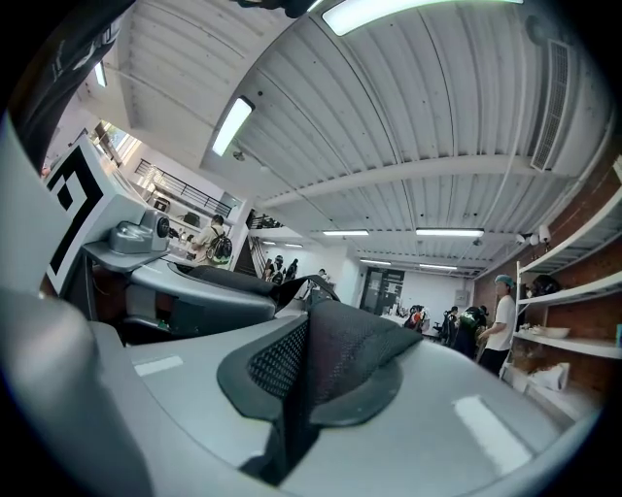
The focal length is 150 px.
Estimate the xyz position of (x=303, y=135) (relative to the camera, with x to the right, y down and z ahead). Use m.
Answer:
(-0.125, -1.507, 1.745)

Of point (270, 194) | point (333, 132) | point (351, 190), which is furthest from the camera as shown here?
point (270, 194)

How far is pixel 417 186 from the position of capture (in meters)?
1.96

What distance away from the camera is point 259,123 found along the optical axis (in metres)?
1.65

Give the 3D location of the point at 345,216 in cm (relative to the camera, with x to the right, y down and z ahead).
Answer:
(84.1, -70.9, 368.0)

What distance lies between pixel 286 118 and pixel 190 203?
244.6 cm

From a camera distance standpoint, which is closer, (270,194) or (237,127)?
(237,127)

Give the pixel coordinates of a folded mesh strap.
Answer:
(335, 354)

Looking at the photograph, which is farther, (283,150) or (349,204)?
(349,204)

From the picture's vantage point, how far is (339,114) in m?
1.32

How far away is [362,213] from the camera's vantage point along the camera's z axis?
3269 mm

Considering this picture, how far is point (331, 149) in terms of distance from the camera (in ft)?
6.10

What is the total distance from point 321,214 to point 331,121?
2538 millimetres

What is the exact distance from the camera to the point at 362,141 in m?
1.58

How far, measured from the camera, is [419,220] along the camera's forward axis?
9.147 ft

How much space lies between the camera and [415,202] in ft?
7.58

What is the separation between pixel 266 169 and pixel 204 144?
1.30m

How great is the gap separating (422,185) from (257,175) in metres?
3.17
